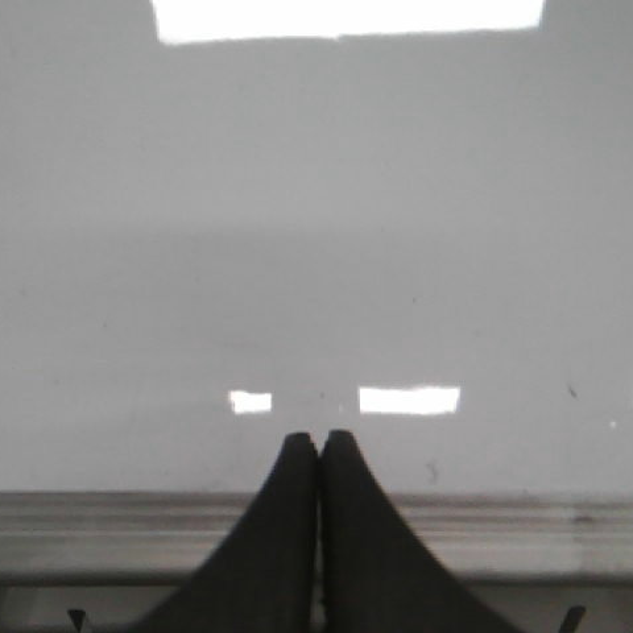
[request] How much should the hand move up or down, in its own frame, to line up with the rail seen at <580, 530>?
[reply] Down: 3.8 centimeters.
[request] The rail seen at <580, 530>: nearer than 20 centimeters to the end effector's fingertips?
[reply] Yes.
